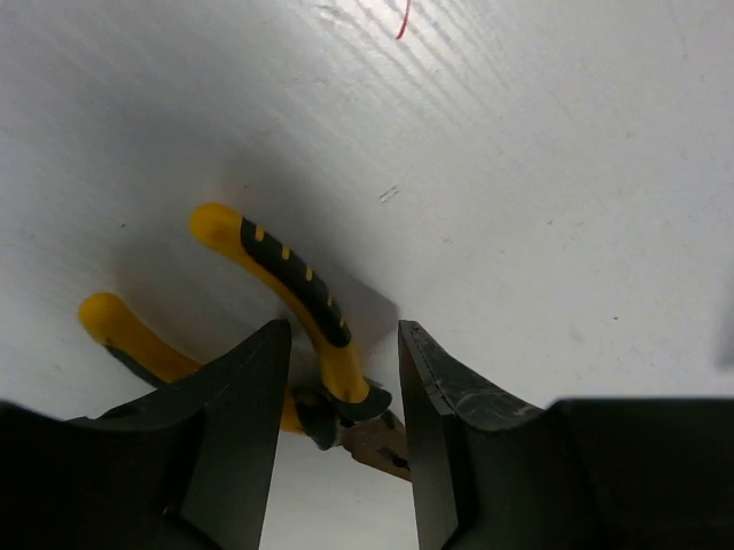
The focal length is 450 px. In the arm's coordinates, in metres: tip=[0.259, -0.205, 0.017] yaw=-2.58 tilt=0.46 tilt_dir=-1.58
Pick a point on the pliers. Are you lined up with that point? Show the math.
Pliers: pixel (345, 413)
Going straight down, the gripper lands at: (342, 329)
Gap right in the picture ≈ -0.001 m
Gap up in the picture ≈ -0.031 m
Picture right, in the arm's axes = (cos(yaw), sin(yaw)) = (cos(-2.58), sin(-2.58)) = (-0.846, -0.533)
Picture up, in the arm's axes = (-sin(yaw), cos(yaw)) = (0.533, -0.846)
Move = gap right × picture right + gap up × picture up = -0.001 × (-0.846, -0.533) + (-0.031) × (0.533, -0.846) = (-0.016, 0.027) m
New position = tip + move = (0.259, -0.205) + (-0.016, 0.027) = (0.243, -0.178) m
Distance to move = √((-0.016)² + 0.027²) = 0.031 m
Lined up (within 0.02 m)? 0.031 ≥ 0.02, so no
